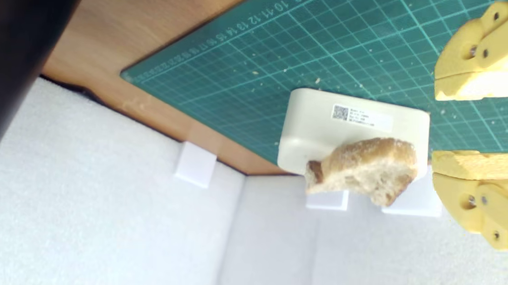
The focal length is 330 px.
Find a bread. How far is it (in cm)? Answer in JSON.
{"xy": [369, 167], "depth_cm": 28.1}
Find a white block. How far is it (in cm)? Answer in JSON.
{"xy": [196, 161], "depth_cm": 62.9}
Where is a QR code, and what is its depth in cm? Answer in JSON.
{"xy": [339, 111], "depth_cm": 33.3}
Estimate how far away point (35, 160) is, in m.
0.472
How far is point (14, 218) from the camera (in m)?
0.447
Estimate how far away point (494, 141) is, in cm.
34.6
